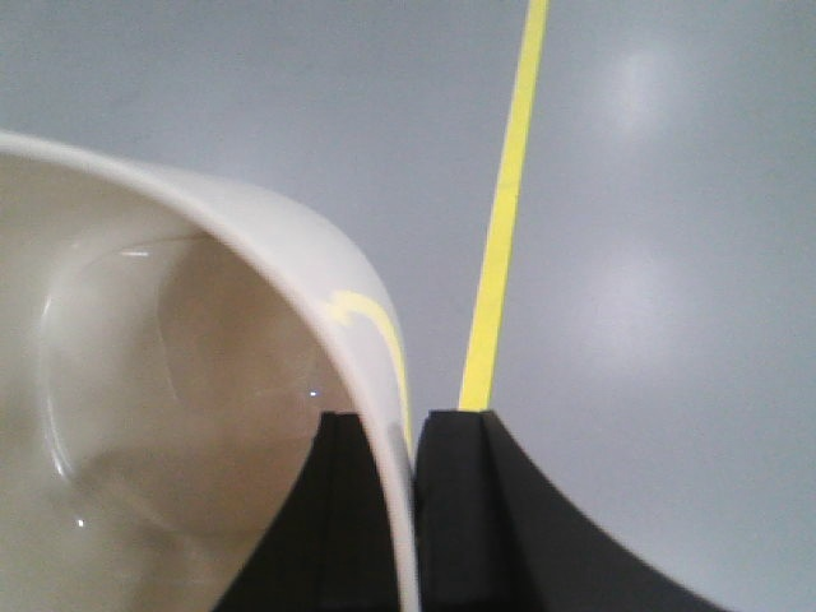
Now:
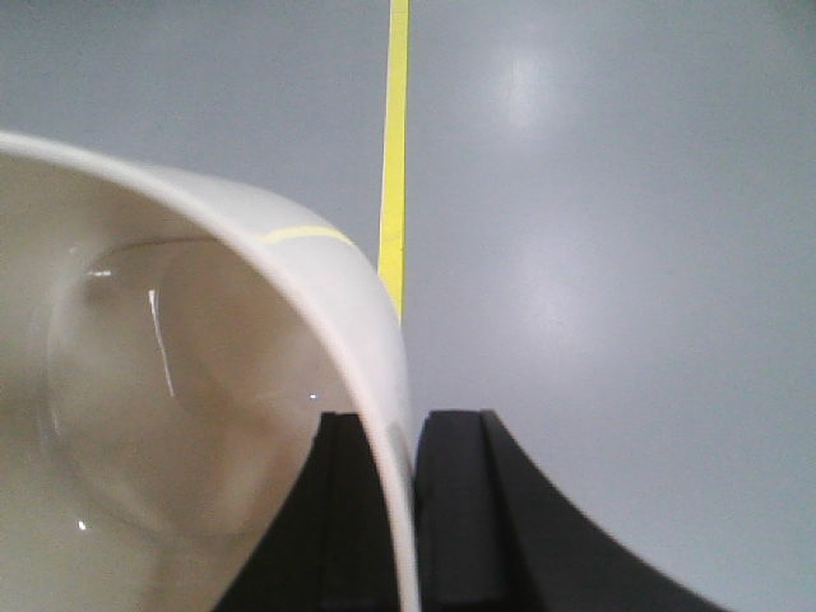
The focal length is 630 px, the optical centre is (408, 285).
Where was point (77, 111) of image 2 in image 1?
[230, 46]
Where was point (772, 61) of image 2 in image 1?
out of view
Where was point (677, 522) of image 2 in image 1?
[736, 470]
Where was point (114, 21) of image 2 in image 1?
out of view
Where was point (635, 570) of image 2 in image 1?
on the gripper
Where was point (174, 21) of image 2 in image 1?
out of view
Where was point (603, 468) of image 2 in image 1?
[671, 413]
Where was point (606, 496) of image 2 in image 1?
[670, 437]
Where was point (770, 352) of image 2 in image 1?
out of view
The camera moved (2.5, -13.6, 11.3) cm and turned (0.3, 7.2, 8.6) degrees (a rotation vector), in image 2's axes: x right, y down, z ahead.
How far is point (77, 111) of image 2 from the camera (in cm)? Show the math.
In image 1: (230, 46)
Lens distortion: small
With the camera's turn undone = (230, 46) rotated by (-0.3, -7.2, -8.6) degrees = (106, 75)
Parallax in y = 75 - 111 = -36 px
Pixels from centre = 75 - 285 = -210 px
Depth = (focal length · move down - pixels from centre · move ahead) / parallax = (630 · (-13.6) - (-210) · 11.3) / (-36) = (-8568 - (-2373)) / (-36) = -6195 / (-36) = 172.1 cm
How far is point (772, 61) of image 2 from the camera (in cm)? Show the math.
In image 1: out of view, so can't triangulate
Depth ≈ 175.4 cm
